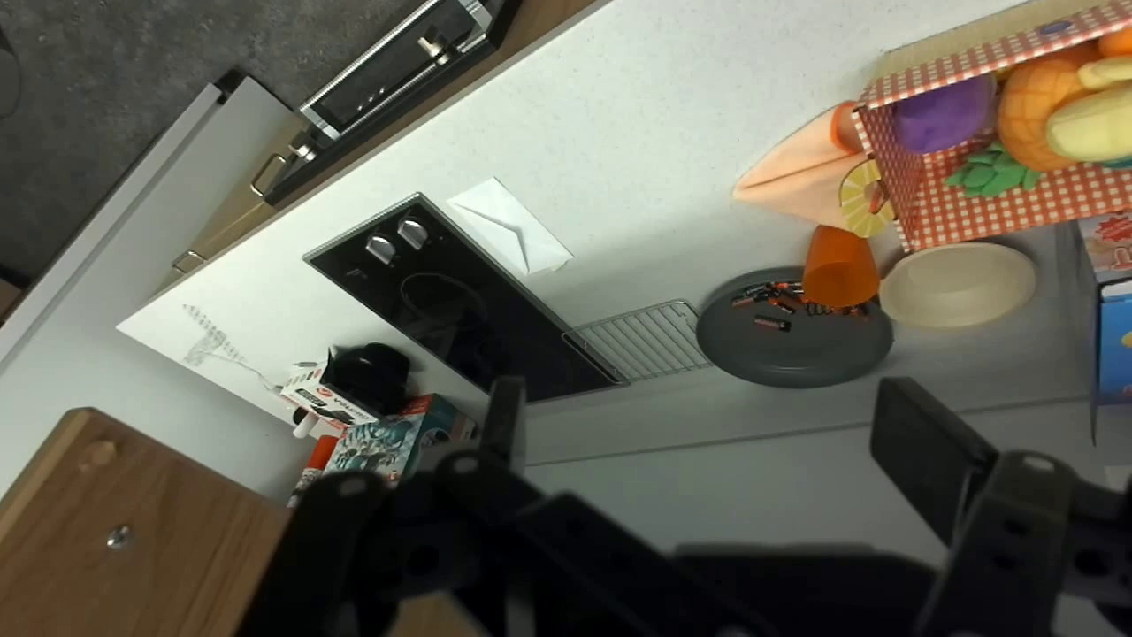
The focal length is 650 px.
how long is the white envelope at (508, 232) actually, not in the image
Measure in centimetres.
My estimate is 16.1 centimeters.
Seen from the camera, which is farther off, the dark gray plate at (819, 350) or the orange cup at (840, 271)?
It would be the dark gray plate.
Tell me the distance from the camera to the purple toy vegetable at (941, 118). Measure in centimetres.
Approximately 53.9 centimeters.
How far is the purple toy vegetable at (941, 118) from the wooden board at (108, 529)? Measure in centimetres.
Close to 61.8 centimeters.
